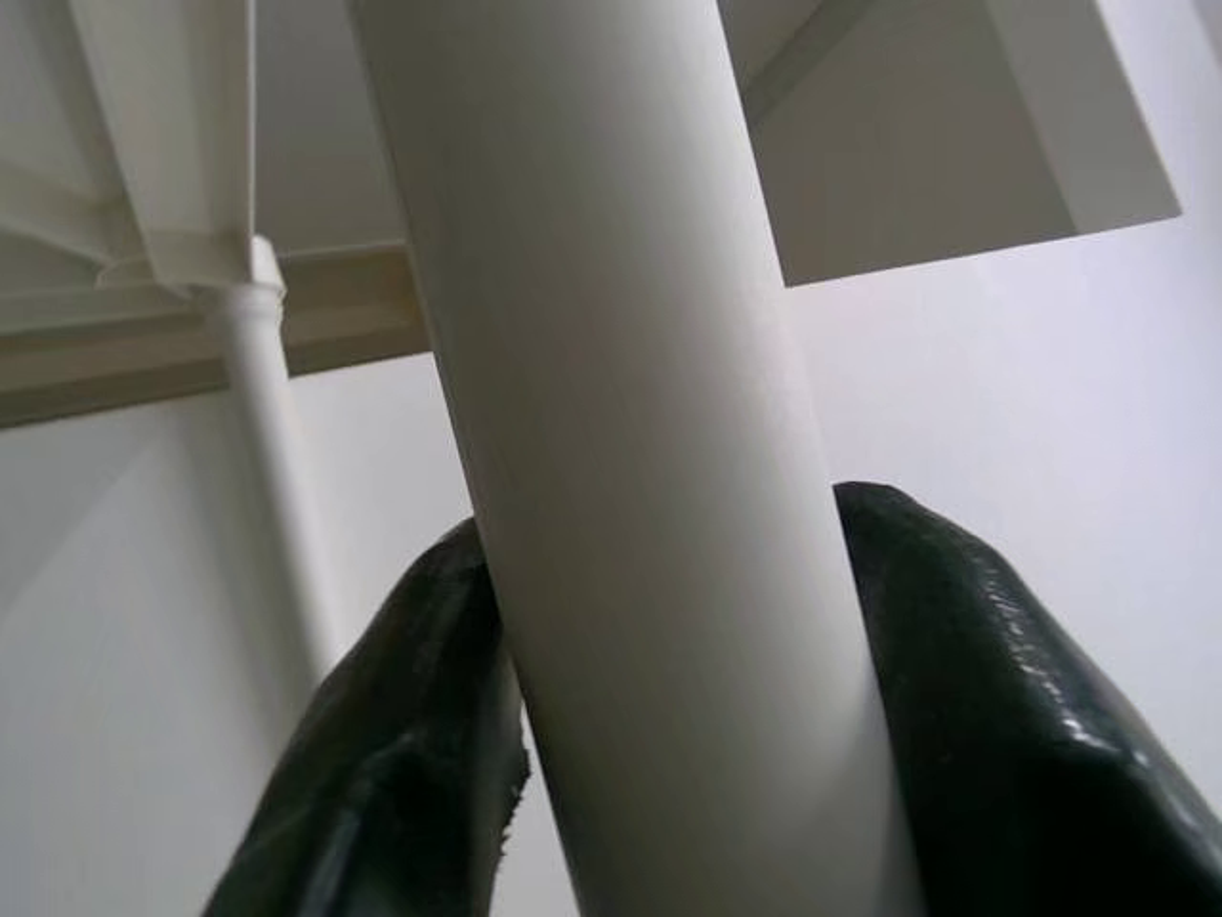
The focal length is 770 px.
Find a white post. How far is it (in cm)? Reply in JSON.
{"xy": [596, 256], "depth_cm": 6.3}
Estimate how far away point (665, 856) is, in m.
0.065
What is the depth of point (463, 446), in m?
0.071
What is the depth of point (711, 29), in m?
0.071
